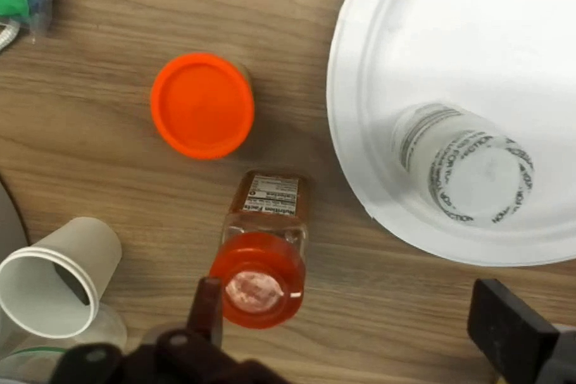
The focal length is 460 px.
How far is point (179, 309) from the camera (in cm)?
34.8
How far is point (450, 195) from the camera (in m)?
0.20
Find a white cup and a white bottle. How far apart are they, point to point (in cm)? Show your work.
White cup: at (51, 307), depth ~ 29.8 cm
White bottle: at (468, 166), depth ~ 19.3 cm
Difference across the image ~ 23.3 cm
Depth difference = 29.8 - 19.3 = 10.5 cm
Total distance = sqrt(difference across the image**2 + depth difference**2) = sqrt(23.3**2 + 10.5**2) = 25.6 cm
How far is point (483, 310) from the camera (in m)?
0.15
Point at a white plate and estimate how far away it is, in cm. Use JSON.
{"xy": [546, 64], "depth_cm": 24.7}
